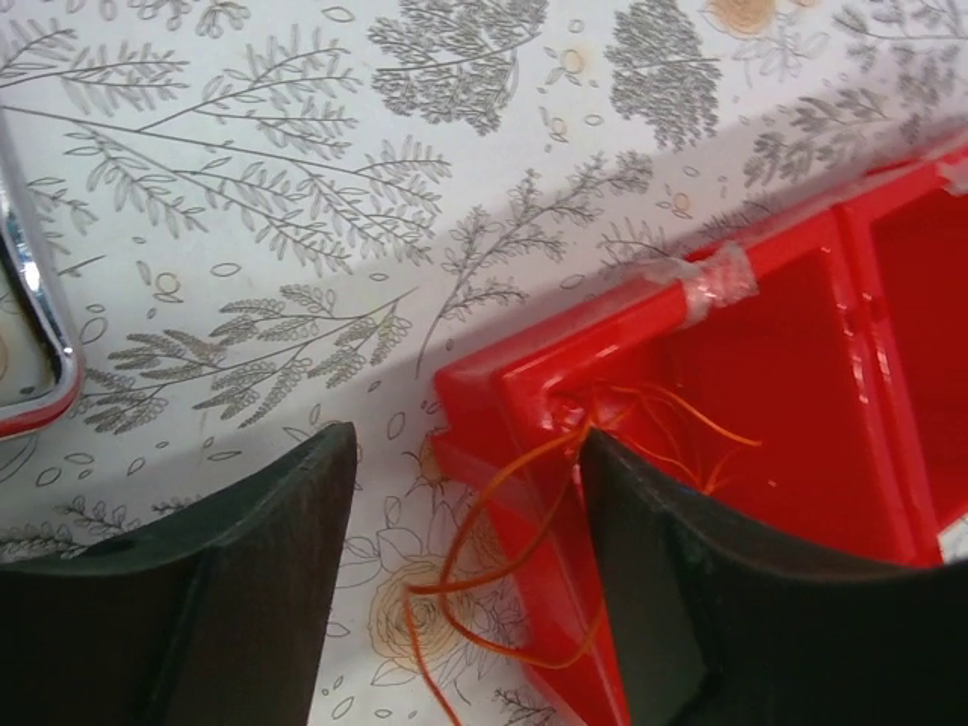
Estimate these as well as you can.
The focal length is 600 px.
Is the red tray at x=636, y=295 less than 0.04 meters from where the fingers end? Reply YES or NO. NO
